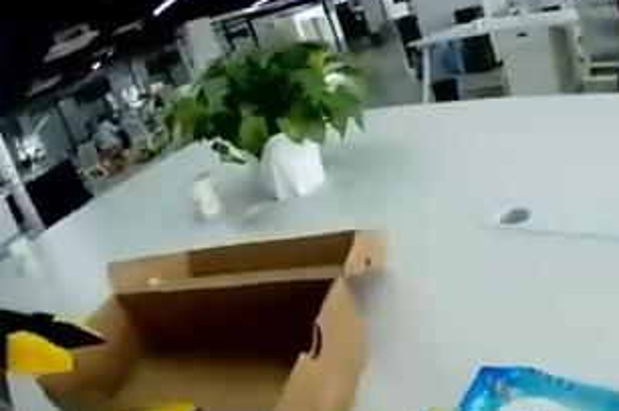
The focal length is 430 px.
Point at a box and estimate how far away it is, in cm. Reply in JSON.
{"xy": [246, 331], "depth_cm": 41.5}
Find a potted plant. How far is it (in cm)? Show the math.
Pixel: (265, 105)
Endpoints: (212, 64), (324, 136)
Span in pixels = √((324 − 212)² + (136 − 64)²) = 133 px
True span ≈ 23.5 cm
Depth = focal length × true span / span in pixels = 430 × 23.5 / 133 = 76.0 cm
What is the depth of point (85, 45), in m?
4.796
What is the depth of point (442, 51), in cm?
403.1
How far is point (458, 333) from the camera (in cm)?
36.1
